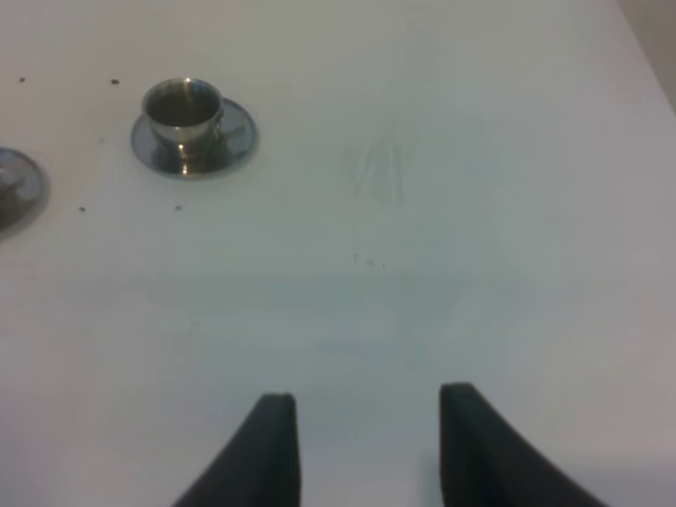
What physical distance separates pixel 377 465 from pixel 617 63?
46.0 cm

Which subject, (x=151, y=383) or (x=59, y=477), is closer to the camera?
(x=59, y=477)

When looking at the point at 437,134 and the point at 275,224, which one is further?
the point at 437,134

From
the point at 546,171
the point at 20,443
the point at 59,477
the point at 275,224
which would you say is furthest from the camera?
the point at 546,171

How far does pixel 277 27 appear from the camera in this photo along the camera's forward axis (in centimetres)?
62.3

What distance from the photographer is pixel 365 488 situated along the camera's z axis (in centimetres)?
35.3

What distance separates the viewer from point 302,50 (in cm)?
60.3

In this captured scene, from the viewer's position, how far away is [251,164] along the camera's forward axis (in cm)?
50.8

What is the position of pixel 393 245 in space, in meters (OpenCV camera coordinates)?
(0.038, -0.006, 0.462)

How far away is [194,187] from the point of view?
49.0 cm

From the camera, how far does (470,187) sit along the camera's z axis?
19.75 inches

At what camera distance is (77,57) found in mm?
579

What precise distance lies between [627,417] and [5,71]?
598 millimetres

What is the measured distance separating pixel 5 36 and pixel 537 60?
491 mm

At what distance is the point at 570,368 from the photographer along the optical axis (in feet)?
1.336

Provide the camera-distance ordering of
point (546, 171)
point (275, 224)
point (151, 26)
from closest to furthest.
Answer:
point (275, 224) → point (546, 171) → point (151, 26)

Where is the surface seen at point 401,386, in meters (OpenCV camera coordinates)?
(0.038, 0.080, 0.393)

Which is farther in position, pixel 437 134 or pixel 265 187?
pixel 437 134

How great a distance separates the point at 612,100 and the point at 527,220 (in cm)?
17.8

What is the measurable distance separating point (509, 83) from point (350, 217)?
22.2cm

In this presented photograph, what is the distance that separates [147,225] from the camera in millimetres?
465

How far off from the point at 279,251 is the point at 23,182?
19.4cm

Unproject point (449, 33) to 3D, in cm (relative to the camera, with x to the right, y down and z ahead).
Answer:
(10.6, -21.6, 63.1)
